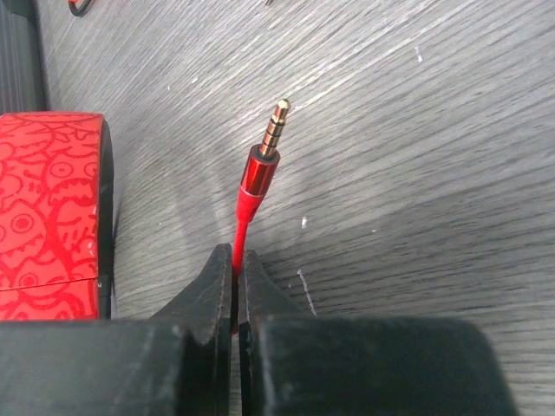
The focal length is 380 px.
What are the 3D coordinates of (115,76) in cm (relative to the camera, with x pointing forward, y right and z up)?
(22.7, -10.2, 8.3)

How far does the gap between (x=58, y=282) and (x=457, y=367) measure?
9.7 cm

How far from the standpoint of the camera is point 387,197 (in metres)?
0.116

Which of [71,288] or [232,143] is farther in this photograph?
[232,143]

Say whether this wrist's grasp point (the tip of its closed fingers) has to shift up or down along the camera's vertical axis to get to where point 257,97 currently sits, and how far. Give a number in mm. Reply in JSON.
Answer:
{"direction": "up", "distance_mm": 64}

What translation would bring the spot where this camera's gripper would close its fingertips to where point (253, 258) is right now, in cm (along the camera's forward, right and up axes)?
(-2.0, 0.8, 0.3)

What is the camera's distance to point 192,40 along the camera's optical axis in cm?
17.7

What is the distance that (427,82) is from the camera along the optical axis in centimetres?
10.9

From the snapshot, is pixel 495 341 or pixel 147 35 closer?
pixel 495 341

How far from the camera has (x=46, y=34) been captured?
310 mm

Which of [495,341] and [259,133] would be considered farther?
[259,133]

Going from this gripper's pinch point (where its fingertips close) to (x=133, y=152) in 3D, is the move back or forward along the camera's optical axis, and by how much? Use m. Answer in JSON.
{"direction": "forward", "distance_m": 0.064}

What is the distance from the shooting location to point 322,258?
5.14 inches

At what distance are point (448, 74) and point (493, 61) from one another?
0.034 feet

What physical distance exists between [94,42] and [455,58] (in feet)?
0.774

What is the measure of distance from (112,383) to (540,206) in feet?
0.324

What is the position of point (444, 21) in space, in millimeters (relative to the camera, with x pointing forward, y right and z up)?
(106, 45, 51)

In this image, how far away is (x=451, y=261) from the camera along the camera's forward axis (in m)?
0.104

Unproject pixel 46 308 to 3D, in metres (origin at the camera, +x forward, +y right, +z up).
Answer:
(0.093, -0.061, -0.026)

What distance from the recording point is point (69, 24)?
0.906ft

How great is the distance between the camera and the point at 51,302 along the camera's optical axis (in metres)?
0.094

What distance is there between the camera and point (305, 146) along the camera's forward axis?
0.135 m

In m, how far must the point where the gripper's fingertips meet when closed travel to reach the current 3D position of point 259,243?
0.011

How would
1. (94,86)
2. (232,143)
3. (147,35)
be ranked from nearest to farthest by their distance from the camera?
1. (232,143)
2. (147,35)
3. (94,86)

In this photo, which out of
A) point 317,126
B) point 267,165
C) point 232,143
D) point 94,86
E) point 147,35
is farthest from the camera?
point 94,86

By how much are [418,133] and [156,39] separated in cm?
15.4

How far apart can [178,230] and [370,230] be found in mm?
102
